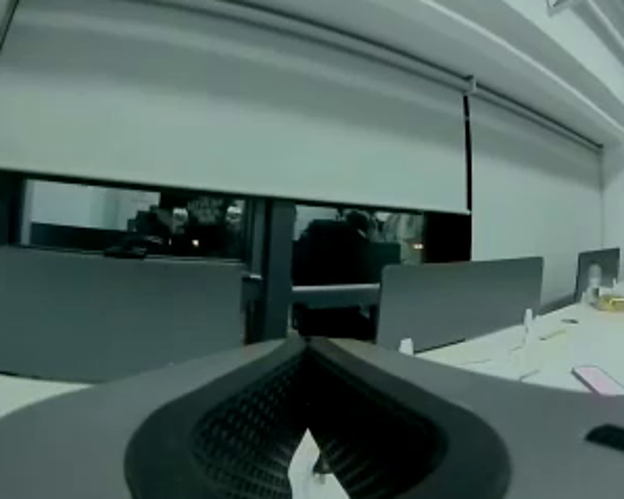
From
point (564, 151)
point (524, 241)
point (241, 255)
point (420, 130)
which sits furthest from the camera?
point (564, 151)

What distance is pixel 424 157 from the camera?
1.140m

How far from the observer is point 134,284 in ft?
1.731

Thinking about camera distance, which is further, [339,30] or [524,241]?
[524,241]

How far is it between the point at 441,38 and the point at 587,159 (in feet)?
5.861

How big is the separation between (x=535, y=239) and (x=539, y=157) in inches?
18.09

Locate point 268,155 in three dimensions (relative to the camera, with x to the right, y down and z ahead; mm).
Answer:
(-130, -276, 893)

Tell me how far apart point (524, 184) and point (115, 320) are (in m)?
1.774

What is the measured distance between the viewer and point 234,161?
33.64 inches

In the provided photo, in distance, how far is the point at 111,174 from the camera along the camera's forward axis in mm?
726

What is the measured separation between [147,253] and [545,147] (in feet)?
6.716

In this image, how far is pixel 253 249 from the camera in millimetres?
965

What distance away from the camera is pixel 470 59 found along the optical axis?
3.383ft

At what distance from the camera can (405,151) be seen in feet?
3.602

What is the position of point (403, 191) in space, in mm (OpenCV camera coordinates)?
(335, -206, 1106)

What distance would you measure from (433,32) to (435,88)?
0.928 feet

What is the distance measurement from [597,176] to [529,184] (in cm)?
116.7

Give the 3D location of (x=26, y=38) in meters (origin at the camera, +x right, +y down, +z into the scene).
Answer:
(-0.814, -0.552, 0.562)

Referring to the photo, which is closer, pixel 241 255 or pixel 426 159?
pixel 241 255

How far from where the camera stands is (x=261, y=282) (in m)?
0.975

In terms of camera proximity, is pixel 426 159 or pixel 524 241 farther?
pixel 524 241

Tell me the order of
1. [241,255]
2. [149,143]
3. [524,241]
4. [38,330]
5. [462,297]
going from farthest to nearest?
[524,241], [241,255], [462,297], [149,143], [38,330]

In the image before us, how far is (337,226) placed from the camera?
1.091m
